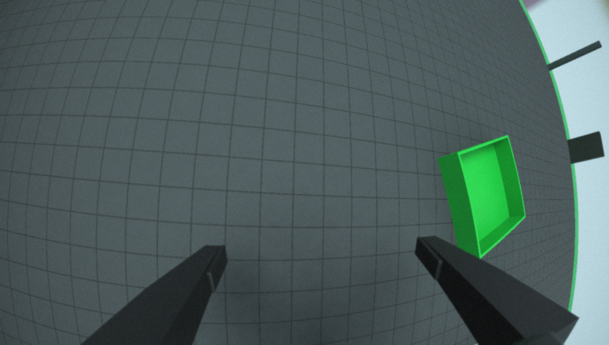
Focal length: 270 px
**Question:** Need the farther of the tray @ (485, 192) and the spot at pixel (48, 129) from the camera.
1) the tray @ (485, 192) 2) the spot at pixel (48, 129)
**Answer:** 1)

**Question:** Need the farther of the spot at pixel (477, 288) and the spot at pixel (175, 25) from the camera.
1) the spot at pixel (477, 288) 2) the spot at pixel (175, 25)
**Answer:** 2)

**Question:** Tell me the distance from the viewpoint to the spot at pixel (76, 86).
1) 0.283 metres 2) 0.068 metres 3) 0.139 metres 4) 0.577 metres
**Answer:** 3)

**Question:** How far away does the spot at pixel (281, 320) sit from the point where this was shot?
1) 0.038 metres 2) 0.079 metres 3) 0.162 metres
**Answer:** 3)

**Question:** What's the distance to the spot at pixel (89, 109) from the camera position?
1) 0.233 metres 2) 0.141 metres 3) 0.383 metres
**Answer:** 2)

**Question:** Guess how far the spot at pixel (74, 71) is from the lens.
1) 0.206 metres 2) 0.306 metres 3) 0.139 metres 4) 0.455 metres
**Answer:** 3)

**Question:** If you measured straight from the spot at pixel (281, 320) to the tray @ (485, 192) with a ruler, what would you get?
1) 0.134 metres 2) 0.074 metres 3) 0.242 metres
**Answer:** 3)

